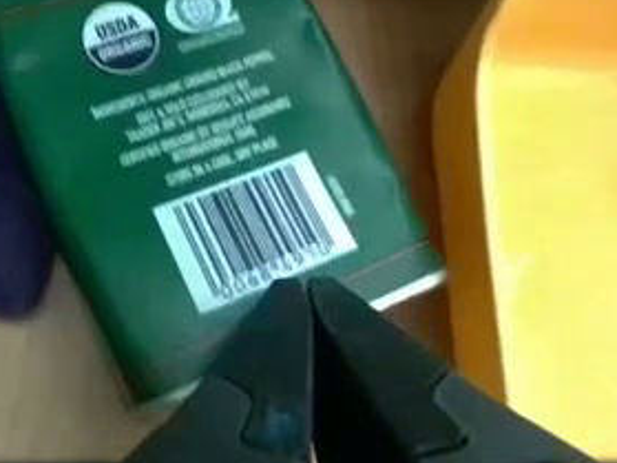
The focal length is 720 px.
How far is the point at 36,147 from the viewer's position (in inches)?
4.48

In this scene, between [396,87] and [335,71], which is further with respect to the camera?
[396,87]

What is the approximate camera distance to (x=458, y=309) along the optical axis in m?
0.14

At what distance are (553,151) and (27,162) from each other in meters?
0.12

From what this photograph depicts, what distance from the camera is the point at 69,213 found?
112 millimetres

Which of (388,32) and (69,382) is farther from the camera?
(388,32)

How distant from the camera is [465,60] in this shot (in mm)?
135

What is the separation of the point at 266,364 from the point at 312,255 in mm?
45

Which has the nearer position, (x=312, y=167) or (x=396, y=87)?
(x=312, y=167)

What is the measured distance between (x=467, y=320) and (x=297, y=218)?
0.122 feet

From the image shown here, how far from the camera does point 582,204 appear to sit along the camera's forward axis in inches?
6.63

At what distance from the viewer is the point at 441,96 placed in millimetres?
153

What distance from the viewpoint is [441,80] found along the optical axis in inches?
6.57

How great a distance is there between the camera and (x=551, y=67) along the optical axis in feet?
0.56

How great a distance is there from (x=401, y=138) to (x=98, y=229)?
7.6 cm

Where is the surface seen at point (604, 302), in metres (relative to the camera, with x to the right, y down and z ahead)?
(0.064, 0.015, 0.164)

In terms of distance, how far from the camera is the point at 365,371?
0.248 feet

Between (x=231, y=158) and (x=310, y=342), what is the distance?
1.83 inches

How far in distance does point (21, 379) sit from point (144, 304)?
0.04 meters

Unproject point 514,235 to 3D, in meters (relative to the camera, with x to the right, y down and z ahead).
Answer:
(0.045, 0.001, 0.162)

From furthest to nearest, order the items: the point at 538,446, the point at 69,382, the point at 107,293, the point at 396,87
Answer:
1. the point at 396,87
2. the point at 69,382
3. the point at 107,293
4. the point at 538,446

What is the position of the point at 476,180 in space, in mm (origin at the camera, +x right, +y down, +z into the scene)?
(29, -9, 126)

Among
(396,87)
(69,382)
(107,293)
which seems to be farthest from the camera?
(396,87)
